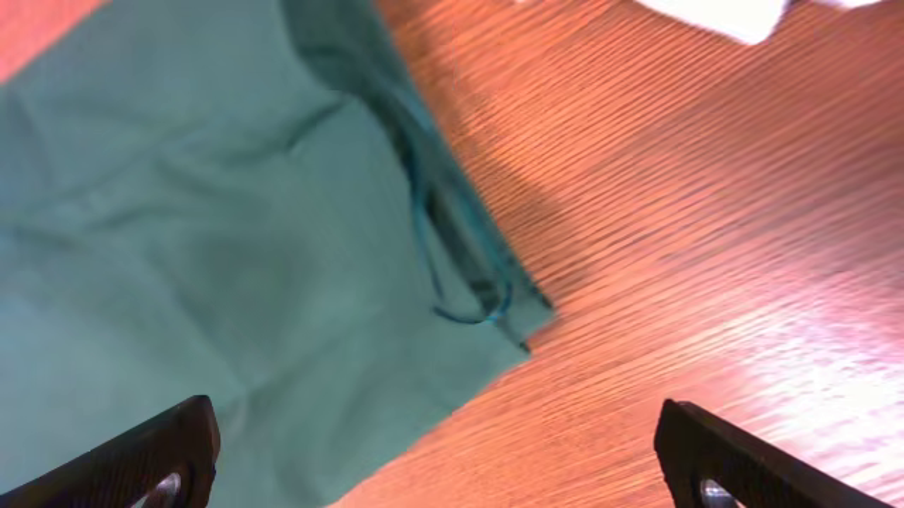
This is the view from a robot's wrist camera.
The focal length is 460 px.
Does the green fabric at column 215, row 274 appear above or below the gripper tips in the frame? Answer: above
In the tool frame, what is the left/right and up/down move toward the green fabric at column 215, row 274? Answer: left 11.1 centimeters, down 2.9 centimeters
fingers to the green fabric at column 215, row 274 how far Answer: approx. 16.7 centimeters
